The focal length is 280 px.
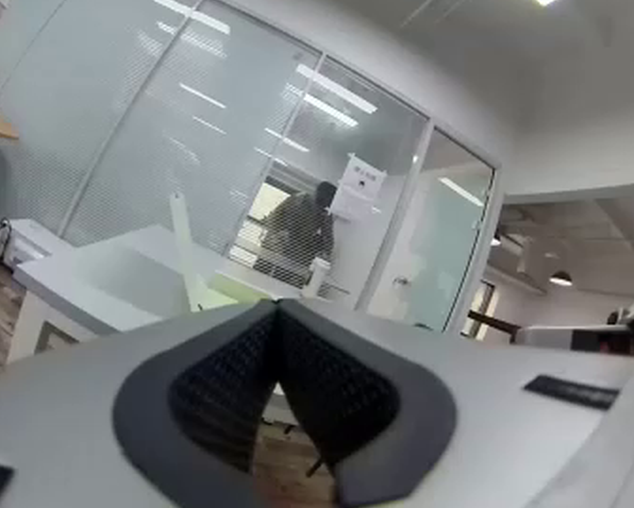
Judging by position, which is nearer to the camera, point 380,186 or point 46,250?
point 46,250

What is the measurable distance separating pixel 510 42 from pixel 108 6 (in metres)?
3.608

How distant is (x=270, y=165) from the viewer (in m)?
1.826

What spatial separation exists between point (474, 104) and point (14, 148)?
3814 mm

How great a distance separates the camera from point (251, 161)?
5.836 ft

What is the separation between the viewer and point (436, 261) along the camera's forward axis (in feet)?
8.015

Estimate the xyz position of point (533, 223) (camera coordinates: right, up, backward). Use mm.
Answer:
(3052, 232, -3691)

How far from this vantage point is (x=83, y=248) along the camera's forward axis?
21.44 inches

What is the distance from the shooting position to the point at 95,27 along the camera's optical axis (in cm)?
119.8

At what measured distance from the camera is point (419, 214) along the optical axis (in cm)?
230.5

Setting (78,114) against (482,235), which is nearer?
(78,114)

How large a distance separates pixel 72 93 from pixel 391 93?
7.905ft

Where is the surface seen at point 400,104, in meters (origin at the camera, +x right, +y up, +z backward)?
(0.716, 1.150, -2.064)

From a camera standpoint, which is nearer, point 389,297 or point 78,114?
point 78,114

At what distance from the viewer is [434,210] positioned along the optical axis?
2.357 m

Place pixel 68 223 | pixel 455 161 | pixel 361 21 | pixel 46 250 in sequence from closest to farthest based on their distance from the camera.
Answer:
pixel 46 250 → pixel 68 223 → pixel 361 21 → pixel 455 161

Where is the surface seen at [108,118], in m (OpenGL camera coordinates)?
(-1.372, 0.818, -1.408)

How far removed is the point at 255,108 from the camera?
1.714m

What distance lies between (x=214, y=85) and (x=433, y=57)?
75.58 inches

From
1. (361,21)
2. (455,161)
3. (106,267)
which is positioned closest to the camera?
(106,267)

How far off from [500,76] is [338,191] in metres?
2.195

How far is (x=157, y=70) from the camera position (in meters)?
1.439

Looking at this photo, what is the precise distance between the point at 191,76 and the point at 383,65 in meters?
1.526
